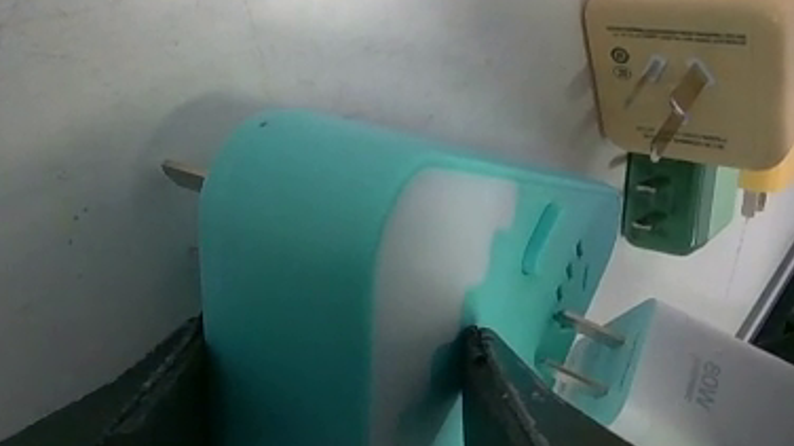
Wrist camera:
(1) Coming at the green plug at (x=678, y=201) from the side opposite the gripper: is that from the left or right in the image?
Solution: right
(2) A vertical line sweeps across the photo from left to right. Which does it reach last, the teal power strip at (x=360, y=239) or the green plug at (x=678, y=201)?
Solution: the green plug
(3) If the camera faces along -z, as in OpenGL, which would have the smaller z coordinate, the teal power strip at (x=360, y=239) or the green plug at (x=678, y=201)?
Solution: the green plug
